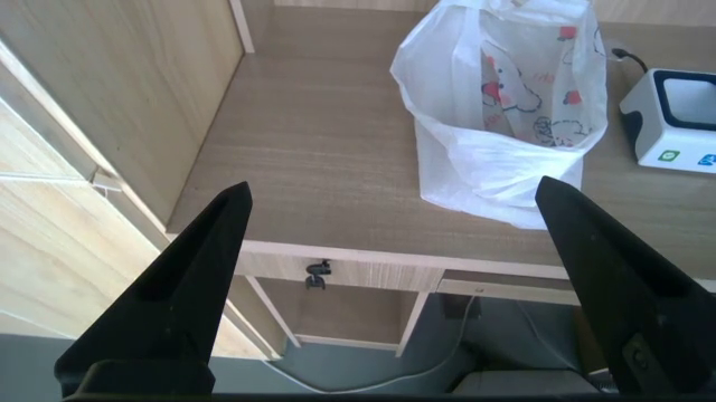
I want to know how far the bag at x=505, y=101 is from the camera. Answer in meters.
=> Approx. 0.493 meters
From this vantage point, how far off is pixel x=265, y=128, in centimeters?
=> Approx. 47.3 centimeters
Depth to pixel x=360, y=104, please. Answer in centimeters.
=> Approx. 49.8 centimeters
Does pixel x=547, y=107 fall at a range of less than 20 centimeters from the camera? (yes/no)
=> No
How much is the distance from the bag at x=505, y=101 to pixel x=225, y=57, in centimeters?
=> Approx. 37.7 centimeters
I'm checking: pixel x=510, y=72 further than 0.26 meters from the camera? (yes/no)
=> Yes
